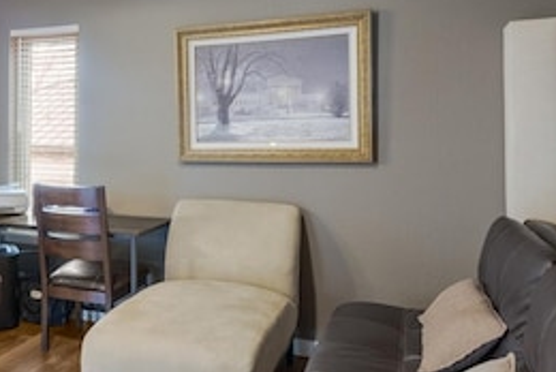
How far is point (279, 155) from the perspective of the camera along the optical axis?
3309 millimetres

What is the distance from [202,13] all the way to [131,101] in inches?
27.9

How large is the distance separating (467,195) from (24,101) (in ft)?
9.22

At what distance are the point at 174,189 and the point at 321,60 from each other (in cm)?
116

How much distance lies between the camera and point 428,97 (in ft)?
10.4

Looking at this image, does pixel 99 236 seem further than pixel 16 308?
No

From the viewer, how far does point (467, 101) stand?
315 centimetres

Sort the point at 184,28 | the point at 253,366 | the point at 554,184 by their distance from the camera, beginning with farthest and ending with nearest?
the point at 184,28 → the point at 554,184 → the point at 253,366

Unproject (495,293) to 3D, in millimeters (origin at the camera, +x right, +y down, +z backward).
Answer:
(732, 372, -2358)

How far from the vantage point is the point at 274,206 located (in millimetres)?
3232

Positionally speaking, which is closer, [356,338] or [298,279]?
[356,338]

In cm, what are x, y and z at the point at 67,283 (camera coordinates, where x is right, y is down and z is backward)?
(-115, 53, -295)

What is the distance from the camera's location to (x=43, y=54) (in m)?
3.64

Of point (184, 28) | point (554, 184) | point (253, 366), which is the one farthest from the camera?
point (184, 28)

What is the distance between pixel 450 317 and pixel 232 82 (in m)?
1.70

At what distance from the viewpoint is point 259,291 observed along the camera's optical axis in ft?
9.57

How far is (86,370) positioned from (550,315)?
1.63 meters

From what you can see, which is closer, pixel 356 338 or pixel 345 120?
pixel 356 338

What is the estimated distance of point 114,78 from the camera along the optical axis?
3.50 metres

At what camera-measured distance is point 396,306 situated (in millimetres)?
3165

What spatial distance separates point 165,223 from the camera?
335 cm

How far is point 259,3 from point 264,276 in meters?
1.54

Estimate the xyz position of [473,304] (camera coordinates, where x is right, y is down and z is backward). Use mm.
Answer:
(644, 404, -2297)
